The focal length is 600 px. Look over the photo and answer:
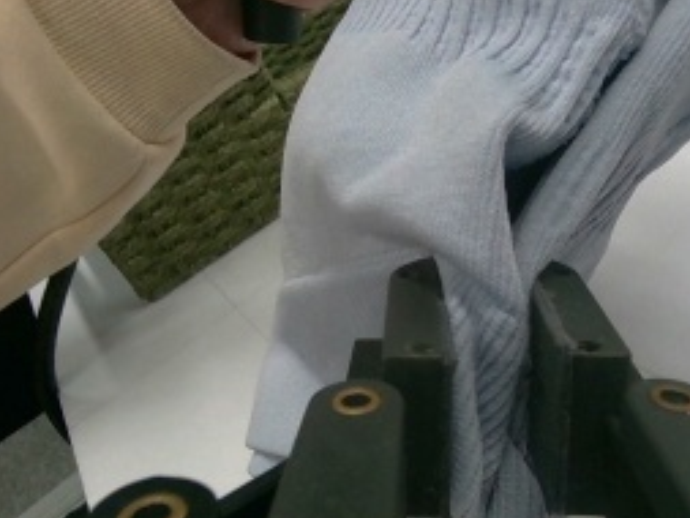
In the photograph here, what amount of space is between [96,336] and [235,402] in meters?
0.150

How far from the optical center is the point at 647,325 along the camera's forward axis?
0.224 m

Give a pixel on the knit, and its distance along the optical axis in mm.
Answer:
(489, 355), 89 mm

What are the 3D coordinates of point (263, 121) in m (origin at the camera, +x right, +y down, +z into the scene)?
(-0.051, -0.089, 0.397)

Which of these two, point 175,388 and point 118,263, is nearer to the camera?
point 175,388

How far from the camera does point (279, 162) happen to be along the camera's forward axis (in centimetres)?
41.0

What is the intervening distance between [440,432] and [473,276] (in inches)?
1.07

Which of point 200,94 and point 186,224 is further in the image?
point 186,224

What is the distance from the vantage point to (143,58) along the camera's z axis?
0.229m

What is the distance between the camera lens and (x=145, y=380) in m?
0.342

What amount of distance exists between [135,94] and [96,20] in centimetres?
2.7

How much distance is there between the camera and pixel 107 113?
238mm

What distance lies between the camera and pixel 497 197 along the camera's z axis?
92mm

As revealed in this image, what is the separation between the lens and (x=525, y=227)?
0.099 metres

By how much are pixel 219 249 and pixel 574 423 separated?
0.354 meters

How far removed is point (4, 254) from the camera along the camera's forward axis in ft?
0.911

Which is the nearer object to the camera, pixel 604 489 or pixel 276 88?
pixel 604 489

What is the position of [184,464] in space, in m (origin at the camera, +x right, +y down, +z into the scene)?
(-0.072, 0.094, 0.279)
